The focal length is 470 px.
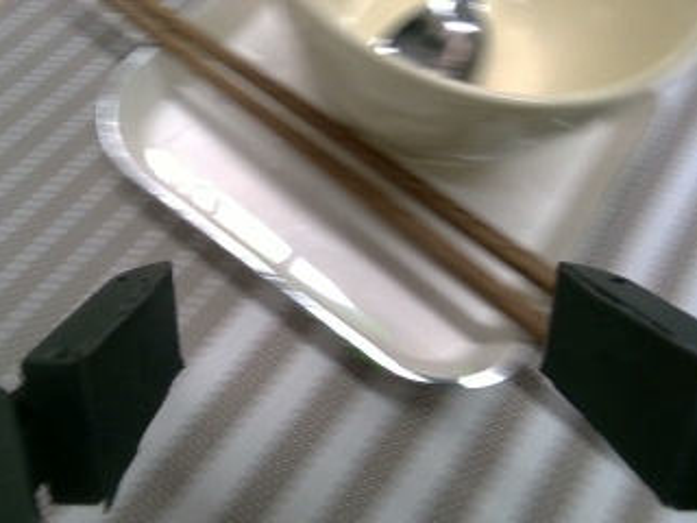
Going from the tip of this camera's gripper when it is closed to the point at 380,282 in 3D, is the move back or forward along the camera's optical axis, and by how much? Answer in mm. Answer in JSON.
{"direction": "forward", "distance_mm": 42}

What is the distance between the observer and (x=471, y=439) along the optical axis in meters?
0.144

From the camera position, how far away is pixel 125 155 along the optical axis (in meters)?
0.142

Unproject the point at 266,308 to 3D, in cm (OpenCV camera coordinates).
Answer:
(-2.6, 1.5, 14.9)

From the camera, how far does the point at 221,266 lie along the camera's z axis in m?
0.151

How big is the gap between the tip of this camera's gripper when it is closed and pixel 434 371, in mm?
43

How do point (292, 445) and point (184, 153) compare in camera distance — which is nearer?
point (292, 445)

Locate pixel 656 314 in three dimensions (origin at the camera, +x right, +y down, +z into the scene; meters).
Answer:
(0.047, 0.008, 0.075)

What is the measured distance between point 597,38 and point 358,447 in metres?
0.144

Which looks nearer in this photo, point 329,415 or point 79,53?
point 329,415

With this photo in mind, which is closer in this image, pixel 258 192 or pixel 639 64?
pixel 639 64

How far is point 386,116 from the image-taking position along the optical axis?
0.123 meters

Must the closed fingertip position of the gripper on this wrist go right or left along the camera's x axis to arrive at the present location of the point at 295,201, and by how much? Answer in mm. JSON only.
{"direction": "left", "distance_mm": 20}

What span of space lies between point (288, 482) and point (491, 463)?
60 mm

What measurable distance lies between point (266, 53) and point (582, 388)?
154 millimetres

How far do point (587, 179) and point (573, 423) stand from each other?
0.085 meters

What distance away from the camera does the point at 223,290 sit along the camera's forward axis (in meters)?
0.149

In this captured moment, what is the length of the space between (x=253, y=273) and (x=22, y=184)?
8.4 cm

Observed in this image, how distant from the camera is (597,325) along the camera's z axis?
0.082 m

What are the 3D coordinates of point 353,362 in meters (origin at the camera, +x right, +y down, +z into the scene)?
(0.001, 0.031, 0.147)

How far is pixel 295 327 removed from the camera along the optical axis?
148 mm

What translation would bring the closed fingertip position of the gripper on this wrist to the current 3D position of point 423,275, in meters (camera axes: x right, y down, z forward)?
(0.023, -0.004, 0.044)

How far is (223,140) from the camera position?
0.163 meters

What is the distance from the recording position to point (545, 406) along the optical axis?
14.9 centimetres

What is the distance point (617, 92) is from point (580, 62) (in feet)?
0.184
